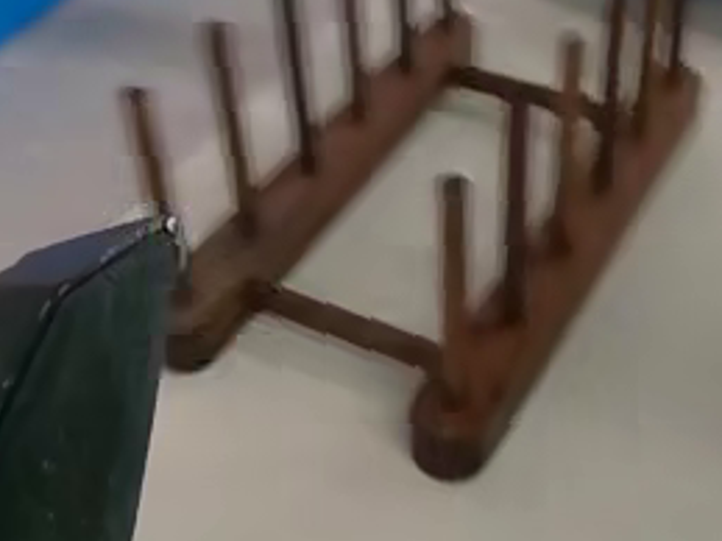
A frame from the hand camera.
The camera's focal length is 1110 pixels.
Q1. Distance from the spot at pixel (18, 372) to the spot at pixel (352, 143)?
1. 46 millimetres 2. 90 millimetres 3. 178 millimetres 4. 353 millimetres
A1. 4

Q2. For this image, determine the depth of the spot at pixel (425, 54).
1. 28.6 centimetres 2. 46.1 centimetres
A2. 2

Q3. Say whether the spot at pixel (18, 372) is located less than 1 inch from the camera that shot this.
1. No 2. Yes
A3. 1

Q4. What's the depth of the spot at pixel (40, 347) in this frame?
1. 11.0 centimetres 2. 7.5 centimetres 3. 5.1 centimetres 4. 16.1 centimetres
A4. 2

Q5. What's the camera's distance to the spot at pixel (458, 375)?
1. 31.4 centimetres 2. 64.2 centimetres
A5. 1

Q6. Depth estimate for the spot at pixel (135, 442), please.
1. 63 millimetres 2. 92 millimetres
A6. 2

